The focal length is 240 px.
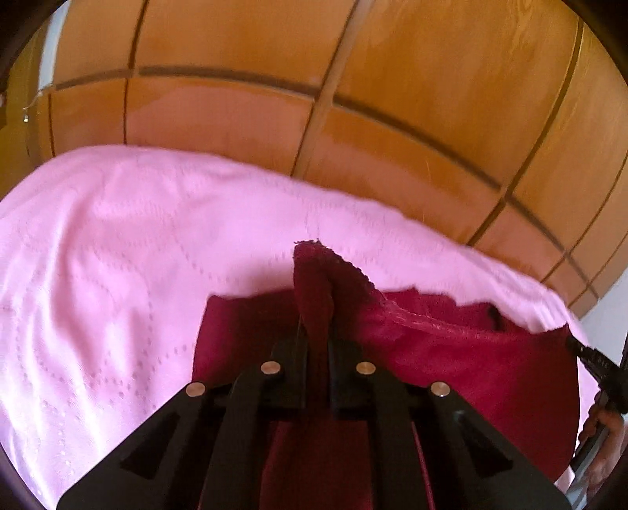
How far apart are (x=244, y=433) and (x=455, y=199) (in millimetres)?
454

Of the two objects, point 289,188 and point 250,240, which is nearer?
point 250,240

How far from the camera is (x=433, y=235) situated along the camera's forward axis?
1.238 feet

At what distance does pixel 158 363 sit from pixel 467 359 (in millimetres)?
255

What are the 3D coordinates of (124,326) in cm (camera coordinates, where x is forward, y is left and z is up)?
(14.0, 14.5, -5.0)

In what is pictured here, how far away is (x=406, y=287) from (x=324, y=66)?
31.1cm

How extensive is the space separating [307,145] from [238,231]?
0.19m

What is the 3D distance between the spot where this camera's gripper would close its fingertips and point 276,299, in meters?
0.06

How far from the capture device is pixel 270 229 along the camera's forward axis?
261 mm

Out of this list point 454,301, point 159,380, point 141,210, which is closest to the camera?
point 159,380

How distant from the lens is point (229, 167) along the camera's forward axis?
31.8cm

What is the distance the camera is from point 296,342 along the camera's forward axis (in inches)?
3.69

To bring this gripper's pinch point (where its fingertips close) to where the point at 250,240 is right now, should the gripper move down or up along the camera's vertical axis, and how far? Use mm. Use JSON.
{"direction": "up", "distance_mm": 57}

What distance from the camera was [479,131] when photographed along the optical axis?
274 mm

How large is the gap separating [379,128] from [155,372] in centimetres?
39.2

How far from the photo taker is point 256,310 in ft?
0.57

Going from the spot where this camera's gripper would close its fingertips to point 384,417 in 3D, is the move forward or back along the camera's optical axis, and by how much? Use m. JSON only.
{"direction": "back", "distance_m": 0.077}

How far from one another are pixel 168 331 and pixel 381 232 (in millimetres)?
282

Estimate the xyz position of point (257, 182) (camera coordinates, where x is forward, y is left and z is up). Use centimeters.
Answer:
(30.7, 7.3, 10.7)

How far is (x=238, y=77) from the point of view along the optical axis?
0.868 feet

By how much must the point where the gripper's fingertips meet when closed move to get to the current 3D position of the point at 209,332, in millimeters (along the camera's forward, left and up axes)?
(20, 70, -14)

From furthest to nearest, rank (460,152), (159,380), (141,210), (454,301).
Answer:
(460,152)
(454,301)
(141,210)
(159,380)

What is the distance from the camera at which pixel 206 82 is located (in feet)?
0.87

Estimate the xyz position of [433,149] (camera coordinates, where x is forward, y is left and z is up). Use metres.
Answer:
(0.318, -0.193, 0.179)

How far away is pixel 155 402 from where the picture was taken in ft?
0.38

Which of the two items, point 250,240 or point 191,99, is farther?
point 191,99

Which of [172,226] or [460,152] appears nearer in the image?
[172,226]
